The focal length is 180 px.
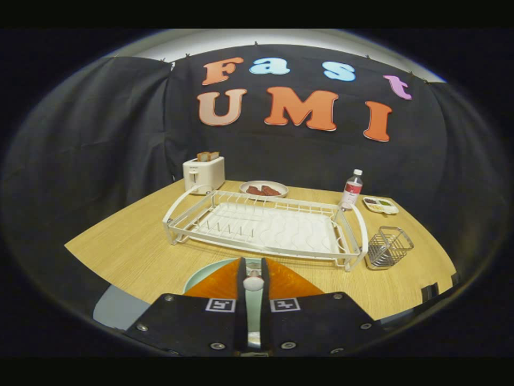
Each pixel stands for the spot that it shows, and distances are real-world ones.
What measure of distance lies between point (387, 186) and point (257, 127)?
2.533 ft

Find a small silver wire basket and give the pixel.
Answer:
(388, 247)

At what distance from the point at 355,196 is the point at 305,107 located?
52.9cm

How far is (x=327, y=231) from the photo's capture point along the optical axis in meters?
0.45

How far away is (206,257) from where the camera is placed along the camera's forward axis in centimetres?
34.5

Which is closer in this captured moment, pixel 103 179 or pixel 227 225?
pixel 227 225

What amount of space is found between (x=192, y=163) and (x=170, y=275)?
505 millimetres

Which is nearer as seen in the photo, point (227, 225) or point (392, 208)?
point (227, 225)

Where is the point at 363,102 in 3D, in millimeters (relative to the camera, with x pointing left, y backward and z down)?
(-533, -634, -516)

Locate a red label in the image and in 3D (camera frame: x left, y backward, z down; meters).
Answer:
(351,189), at (-0.331, -0.552, -0.017)

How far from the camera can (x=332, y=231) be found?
1.498ft

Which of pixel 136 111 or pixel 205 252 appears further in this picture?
pixel 136 111

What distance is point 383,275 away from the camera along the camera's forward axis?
270 mm

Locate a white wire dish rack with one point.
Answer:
(266, 225)

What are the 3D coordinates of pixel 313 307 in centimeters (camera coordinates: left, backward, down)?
(-2.7, -6.1, 5.9)

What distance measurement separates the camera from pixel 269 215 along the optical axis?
21.45 inches

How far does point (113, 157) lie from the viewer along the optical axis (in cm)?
74.3

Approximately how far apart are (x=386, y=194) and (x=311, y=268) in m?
0.75

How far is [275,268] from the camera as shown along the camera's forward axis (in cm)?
11.8

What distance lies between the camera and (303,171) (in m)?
0.86
